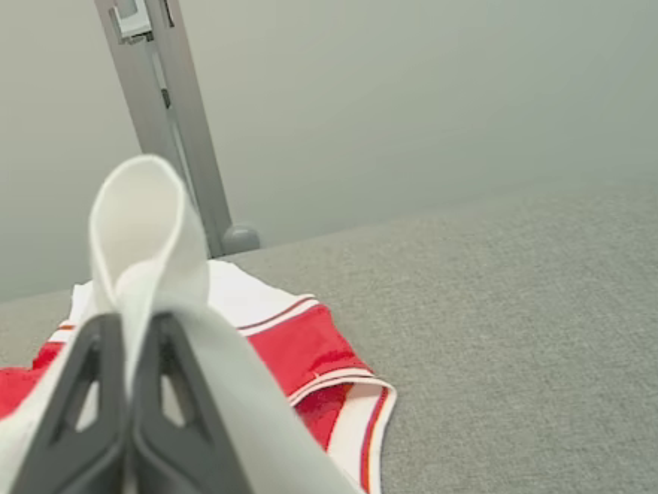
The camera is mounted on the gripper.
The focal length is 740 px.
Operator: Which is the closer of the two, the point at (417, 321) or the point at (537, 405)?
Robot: point at (537, 405)
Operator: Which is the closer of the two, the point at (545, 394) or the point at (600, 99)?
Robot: point at (545, 394)
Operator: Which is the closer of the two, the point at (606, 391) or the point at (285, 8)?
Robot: point at (606, 391)
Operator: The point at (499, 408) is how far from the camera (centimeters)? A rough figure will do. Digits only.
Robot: 35
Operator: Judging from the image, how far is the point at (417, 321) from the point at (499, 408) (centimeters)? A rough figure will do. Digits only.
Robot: 8
